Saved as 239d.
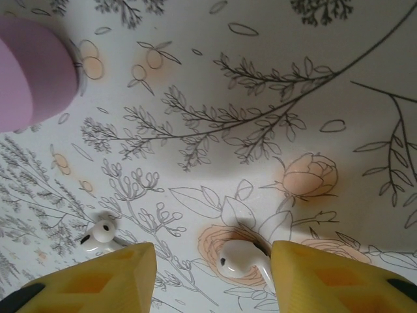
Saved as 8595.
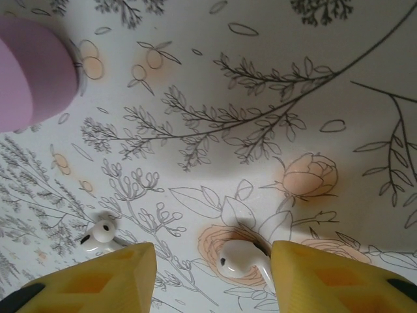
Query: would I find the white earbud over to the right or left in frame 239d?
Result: left
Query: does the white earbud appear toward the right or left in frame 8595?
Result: left
